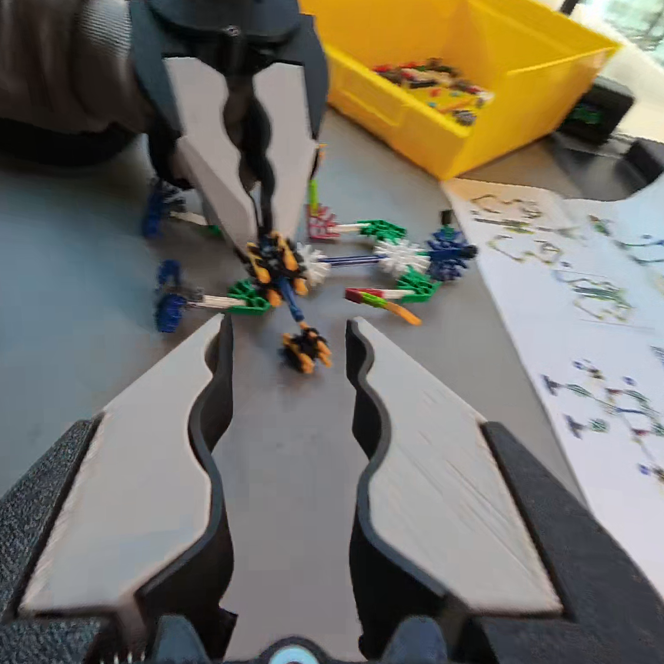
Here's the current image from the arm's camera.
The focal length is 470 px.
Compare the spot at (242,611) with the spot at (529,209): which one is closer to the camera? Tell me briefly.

That's the spot at (242,611).

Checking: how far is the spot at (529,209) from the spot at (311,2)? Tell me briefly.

Roughly 28.1 cm in a straight line.

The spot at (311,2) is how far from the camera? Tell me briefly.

I'd say 47.2 cm.

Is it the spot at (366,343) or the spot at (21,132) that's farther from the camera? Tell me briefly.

It would be the spot at (21,132).

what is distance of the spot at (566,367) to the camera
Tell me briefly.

It's roughly 33.7 cm from the lens.

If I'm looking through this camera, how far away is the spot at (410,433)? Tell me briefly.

Approximately 9.2 cm.

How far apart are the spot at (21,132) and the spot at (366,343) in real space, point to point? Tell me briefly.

32.9 cm or so.

